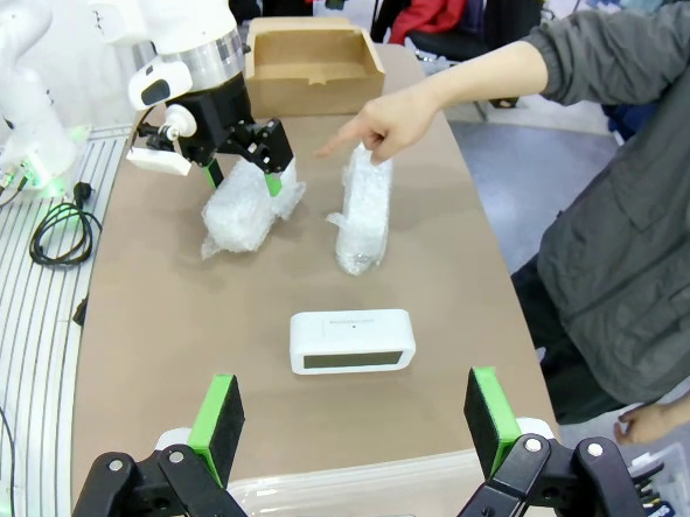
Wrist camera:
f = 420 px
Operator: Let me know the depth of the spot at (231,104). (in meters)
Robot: I'd estimate 0.424 m.
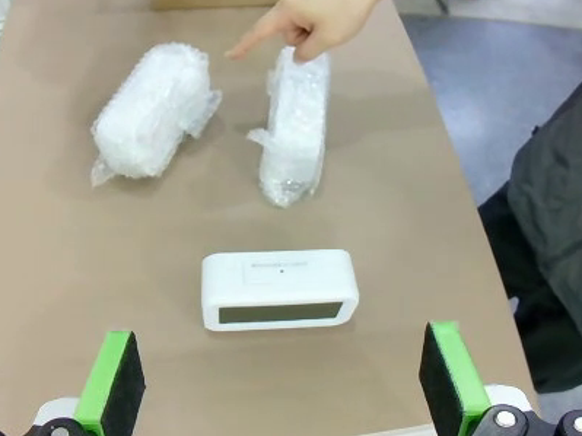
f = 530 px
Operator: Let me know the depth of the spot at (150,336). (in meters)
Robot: I'd estimate 0.480 m.
